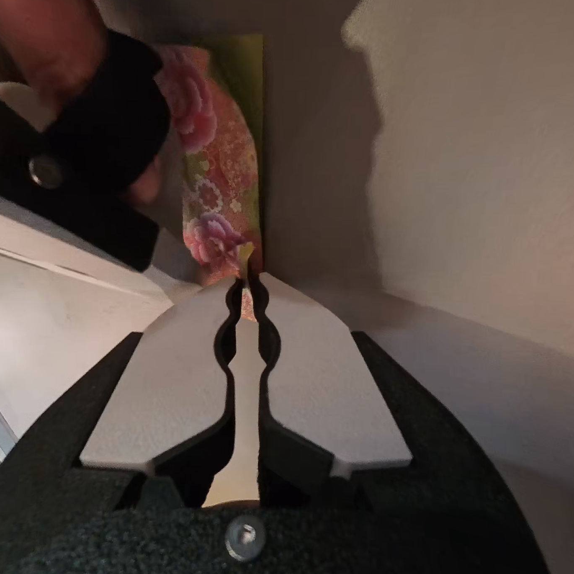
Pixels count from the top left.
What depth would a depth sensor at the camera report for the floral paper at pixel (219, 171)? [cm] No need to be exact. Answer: approximately 13 centimeters
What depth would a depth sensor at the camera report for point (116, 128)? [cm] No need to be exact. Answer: approximately 8 centimeters
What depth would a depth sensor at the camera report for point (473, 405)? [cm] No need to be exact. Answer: approximately 13 centimeters
